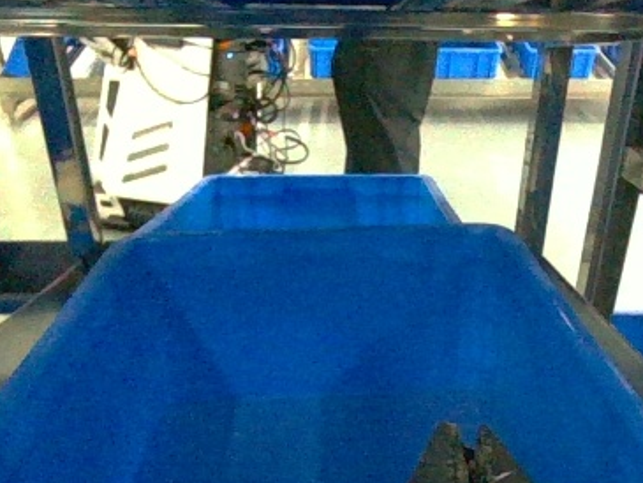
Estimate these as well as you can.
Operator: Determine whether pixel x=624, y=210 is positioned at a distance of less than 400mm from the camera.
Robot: no
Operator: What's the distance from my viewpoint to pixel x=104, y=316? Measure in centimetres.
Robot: around 49.8cm
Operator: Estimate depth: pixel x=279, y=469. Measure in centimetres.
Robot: around 56.1cm
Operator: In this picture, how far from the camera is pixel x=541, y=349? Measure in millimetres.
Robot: around 467mm
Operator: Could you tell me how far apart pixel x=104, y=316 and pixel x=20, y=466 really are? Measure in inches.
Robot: around 6.1in
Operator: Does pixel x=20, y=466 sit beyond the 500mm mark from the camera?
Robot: no
